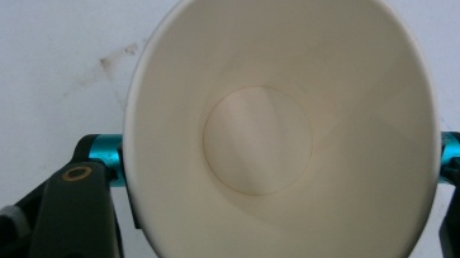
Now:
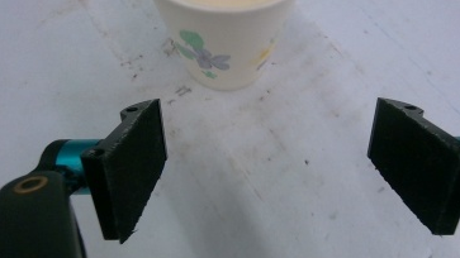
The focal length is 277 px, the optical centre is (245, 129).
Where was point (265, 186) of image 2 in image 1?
out of view
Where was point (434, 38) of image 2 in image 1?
out of view
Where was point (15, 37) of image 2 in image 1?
[37, 110]
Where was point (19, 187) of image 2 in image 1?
on the gripper
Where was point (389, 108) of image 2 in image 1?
on the gripper
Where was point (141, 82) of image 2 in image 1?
hidden
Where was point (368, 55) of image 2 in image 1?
hidden
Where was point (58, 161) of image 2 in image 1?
on the gripper
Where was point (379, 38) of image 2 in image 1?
hidden
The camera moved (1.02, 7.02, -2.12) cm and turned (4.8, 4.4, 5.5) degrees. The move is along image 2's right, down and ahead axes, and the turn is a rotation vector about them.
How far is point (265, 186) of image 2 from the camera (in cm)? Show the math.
In image 1: out of view, so can't triangulate
Depth by eye ≈ 15.1 cm
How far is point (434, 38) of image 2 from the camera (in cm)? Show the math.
In image 1: out of view, so can't triangulate
Depth by eye ≈ 18.9 cm
